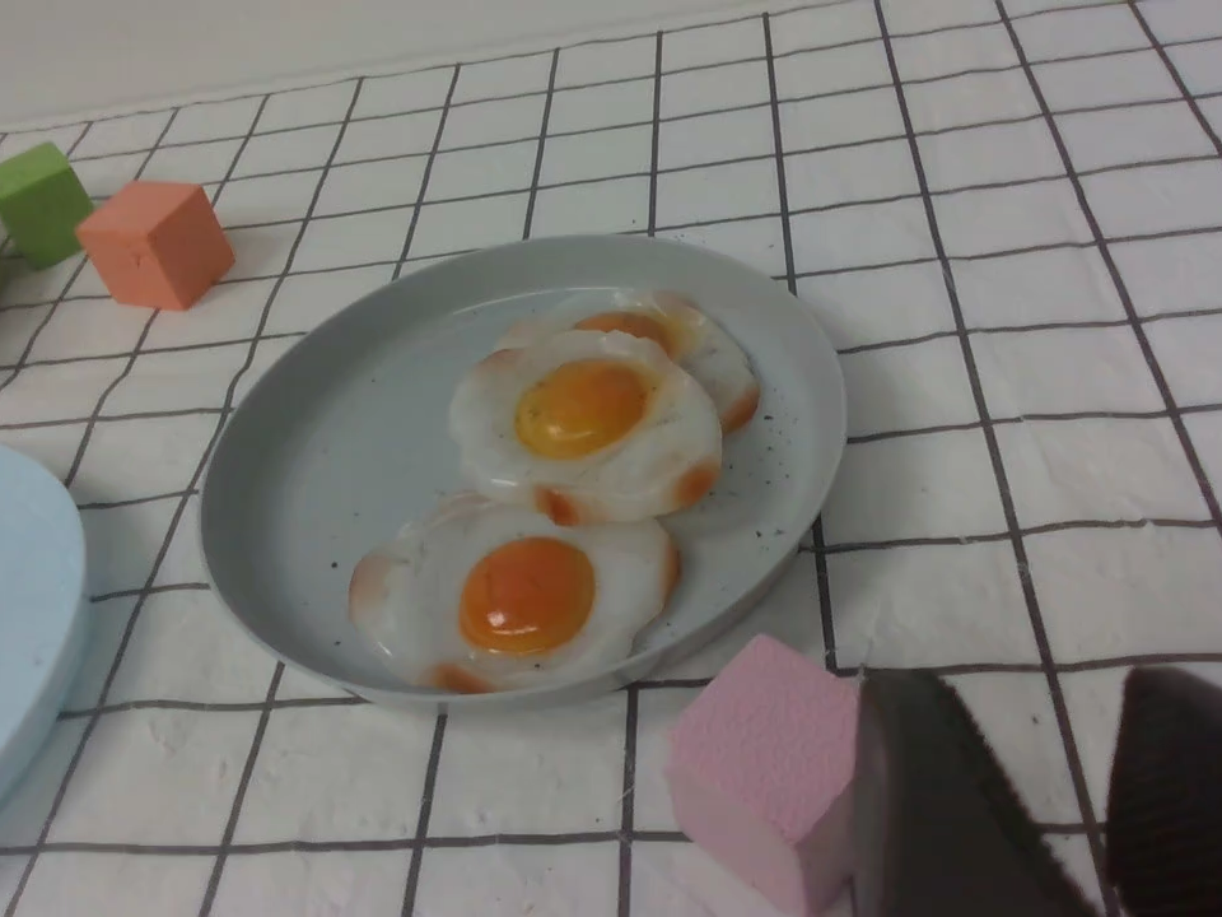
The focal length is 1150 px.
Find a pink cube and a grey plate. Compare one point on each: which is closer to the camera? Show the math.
Pink cube: pixel (763, 736), depth ≈ 22.5 cm
Grey plate: pixel (332, 469), depth ≈ 36.0 cm
Comparison: 22.5 < 36.0
Answer: pink cube
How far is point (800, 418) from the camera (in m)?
0.329
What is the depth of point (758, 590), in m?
0.285
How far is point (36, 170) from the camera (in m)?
0.484
